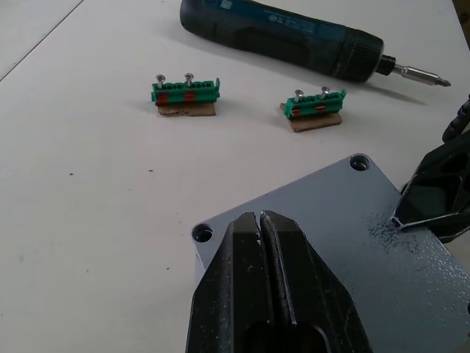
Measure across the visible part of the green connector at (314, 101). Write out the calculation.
Actual size ≈ 4.3 cm
Edges: (284, 106), (343, 97)
Size in the image = √((343 - 284)² + (106 - 97)²) = 60 px
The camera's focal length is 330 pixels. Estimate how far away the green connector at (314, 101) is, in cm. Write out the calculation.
Depth = focal length × actual size / size in the image = 330 × 4.3 / 60 = 23.6 cm
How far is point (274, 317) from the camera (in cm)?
6.1
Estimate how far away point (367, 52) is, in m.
0.249
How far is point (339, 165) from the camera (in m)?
0.127
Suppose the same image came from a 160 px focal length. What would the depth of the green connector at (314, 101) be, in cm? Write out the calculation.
Depth = focal length × actual size / size in the image = 160 × 4.3 / 60 = 11.5 cm
